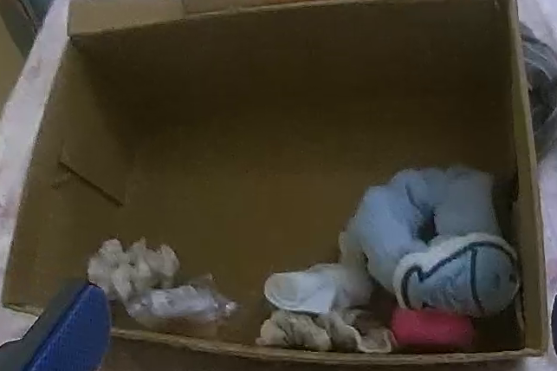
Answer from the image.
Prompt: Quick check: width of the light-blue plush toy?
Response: About 73 mm.

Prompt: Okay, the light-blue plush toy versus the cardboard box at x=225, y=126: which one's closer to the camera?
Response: The light-blue plush toy.

